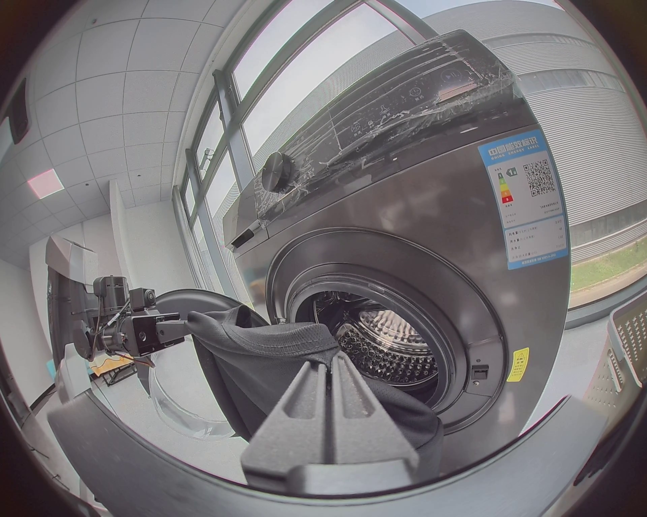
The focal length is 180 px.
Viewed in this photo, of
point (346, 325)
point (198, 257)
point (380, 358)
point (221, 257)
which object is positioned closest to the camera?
point (380, 358)

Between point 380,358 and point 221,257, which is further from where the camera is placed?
point 221,257

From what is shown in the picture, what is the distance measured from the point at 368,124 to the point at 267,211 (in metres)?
0.195

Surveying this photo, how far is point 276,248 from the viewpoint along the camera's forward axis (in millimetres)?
301

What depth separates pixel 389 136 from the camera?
0.442 ft

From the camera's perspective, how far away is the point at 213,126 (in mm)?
1580

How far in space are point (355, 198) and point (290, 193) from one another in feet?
0.314

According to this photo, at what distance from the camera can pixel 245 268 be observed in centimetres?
40.9

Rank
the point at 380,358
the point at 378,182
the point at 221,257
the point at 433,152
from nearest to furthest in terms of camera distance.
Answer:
the point at 433,152, the point at 378,182, the point at 380,358, the point at 221,257

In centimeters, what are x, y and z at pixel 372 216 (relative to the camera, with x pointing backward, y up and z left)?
(-17.9, 4.4, -5.1)

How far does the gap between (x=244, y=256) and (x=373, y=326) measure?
471 mm

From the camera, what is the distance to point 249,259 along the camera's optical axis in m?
0.380

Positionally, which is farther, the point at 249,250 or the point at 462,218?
the point at 249,250

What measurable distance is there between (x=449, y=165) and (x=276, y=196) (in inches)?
8.70

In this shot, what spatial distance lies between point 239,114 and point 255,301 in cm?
175.9

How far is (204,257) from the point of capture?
2984mm

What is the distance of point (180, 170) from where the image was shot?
2558 millimetres

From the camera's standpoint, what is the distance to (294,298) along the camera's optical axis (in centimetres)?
32.2

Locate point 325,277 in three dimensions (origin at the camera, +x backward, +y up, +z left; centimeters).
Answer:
(-25.8, -2.9, -0.2)

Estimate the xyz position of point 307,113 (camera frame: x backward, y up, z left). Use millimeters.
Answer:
(-900, 904, 105)

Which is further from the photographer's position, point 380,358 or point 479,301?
point 380,358

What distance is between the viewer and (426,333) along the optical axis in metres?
0.182

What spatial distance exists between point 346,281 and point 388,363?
35.0cm
